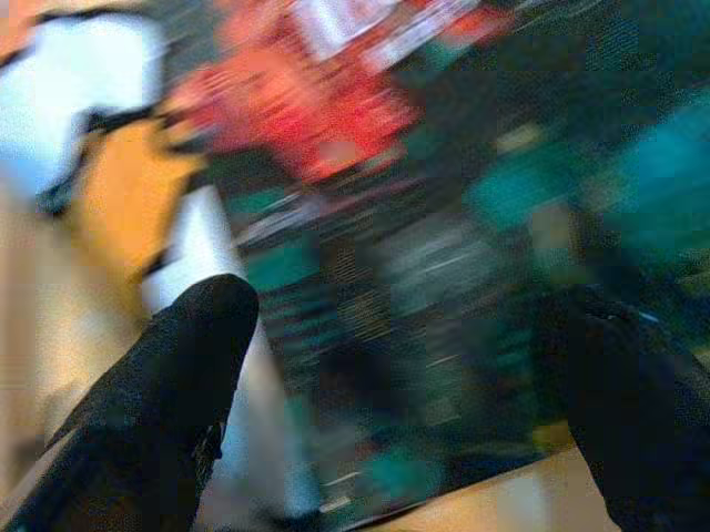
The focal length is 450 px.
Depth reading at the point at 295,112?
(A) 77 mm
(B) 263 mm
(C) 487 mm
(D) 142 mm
(D) 142 mm
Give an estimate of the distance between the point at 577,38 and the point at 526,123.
22 mm
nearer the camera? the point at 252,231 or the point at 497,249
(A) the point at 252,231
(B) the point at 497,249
(B) the point at 497,249
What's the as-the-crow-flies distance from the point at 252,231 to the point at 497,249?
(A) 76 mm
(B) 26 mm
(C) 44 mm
(A) 76 mm
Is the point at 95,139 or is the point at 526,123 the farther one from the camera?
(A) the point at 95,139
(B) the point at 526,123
(A) the point at 95,139
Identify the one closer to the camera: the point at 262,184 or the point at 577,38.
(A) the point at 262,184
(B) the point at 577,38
(B) the point at 577,38
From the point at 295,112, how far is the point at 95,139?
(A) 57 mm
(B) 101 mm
(B) 101 mm
